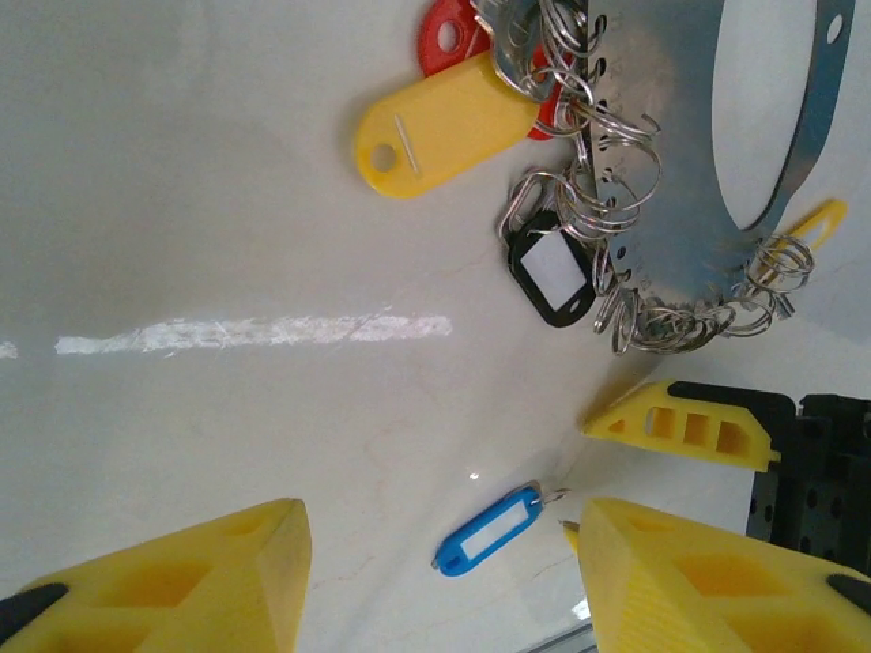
Suppose the photo is turned upside down. Does the black tag at (551, 272) end up nearer the top than the yellow tag at (442, 123)?
Answer: yes
A horizontal line sweeps up the photo from the bottom edge. Which of the black tag at (551, 272) or the red tag at (449, 34) does it touch first?
Answer: the black tag
